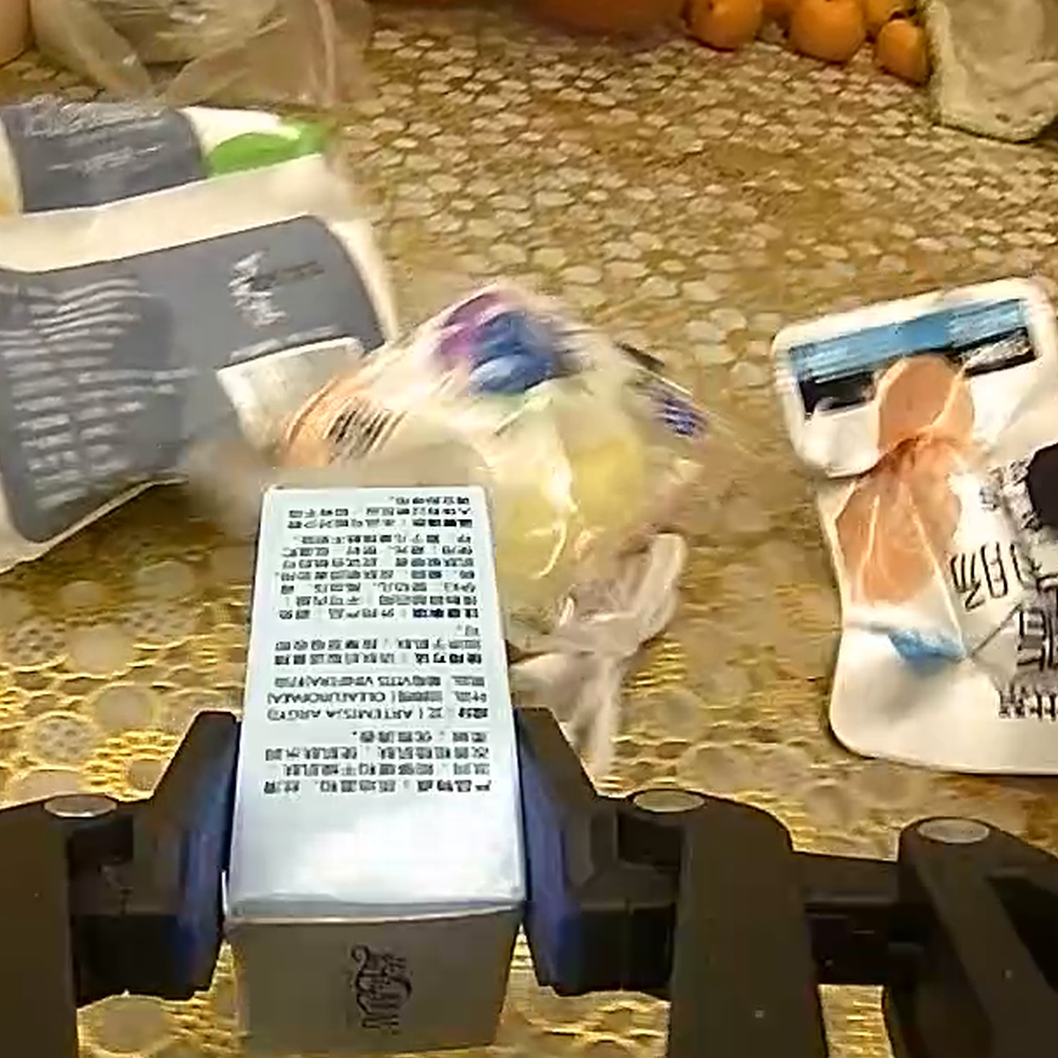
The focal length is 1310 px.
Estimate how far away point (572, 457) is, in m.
0.232
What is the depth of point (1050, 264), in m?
0.433
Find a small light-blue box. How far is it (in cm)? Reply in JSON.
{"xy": [378, 665], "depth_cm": 14.2}
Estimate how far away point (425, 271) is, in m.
0.368
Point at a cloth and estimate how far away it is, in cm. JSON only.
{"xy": [1051, 18], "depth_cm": 59.0}
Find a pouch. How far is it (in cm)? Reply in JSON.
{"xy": [946, 525], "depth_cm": 24.3}
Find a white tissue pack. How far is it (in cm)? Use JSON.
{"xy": [107, 298], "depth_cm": 25.5}
